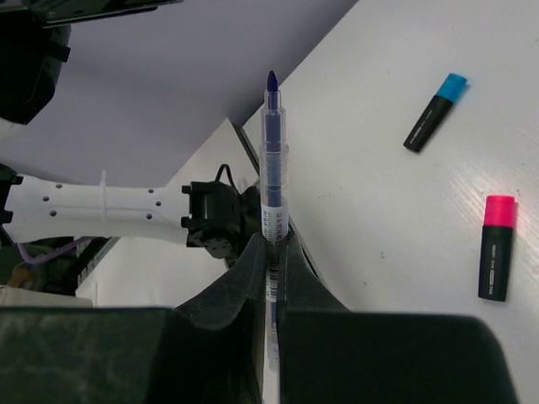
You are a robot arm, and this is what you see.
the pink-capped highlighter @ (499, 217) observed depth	365 mm
